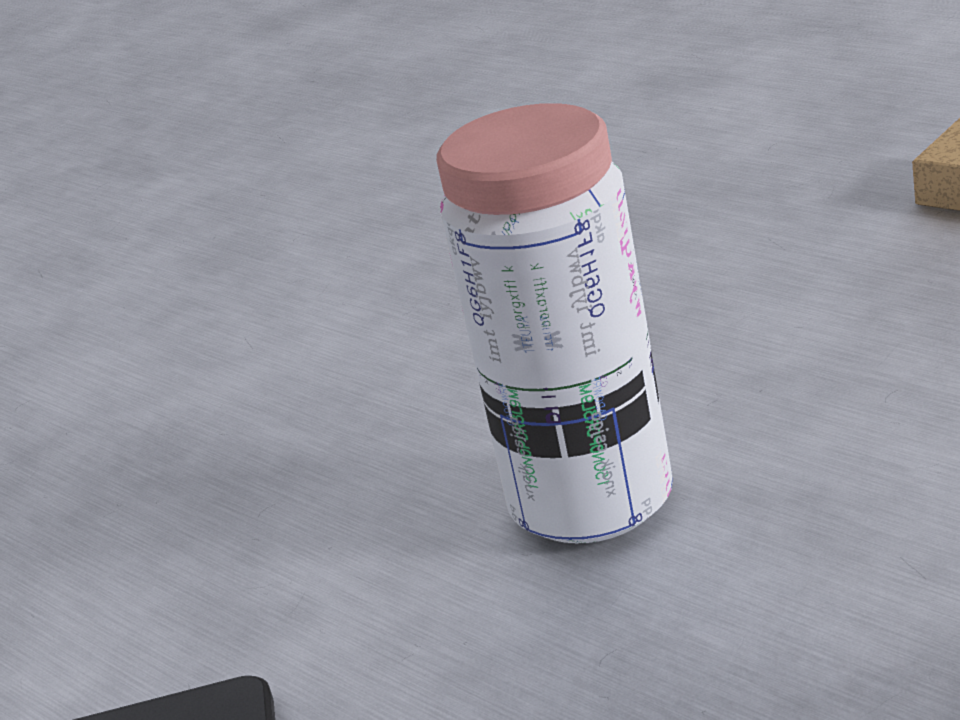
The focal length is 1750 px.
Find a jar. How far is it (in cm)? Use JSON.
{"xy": [556, 320], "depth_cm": 57.1}
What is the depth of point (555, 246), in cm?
55.8
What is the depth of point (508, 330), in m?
0.577
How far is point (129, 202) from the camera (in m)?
0.979
